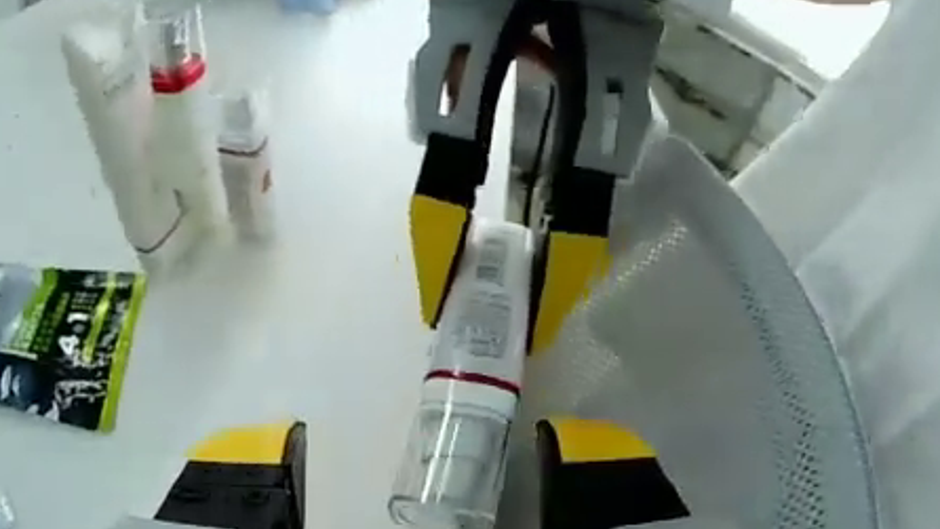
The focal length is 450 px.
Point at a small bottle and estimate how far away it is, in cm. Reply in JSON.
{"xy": [452, 475], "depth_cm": 9.8}
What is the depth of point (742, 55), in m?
1.65
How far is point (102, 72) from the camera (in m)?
0.17
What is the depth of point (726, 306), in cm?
18.1
